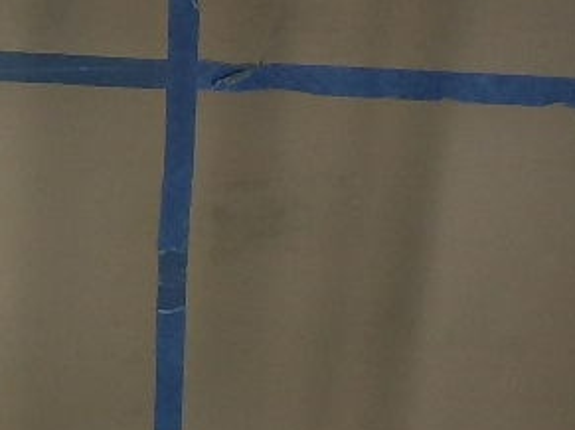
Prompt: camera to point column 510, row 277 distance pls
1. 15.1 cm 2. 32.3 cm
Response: 2.

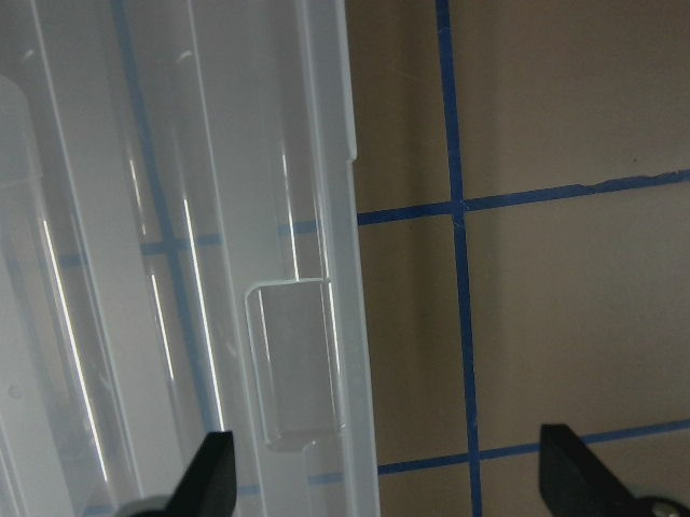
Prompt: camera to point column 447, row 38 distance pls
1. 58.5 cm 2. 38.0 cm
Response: 2.

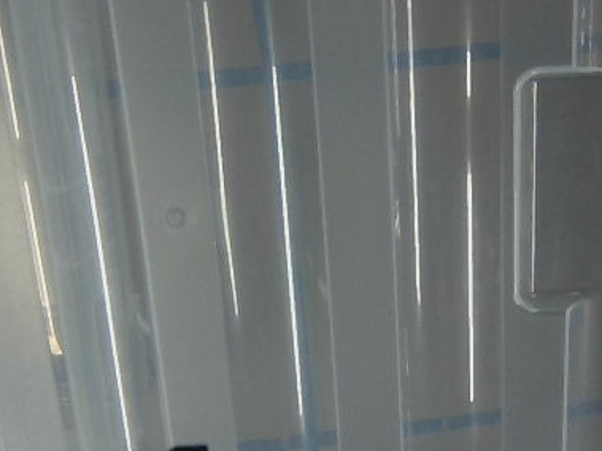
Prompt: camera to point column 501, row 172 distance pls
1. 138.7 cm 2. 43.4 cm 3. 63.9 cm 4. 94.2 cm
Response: 2.

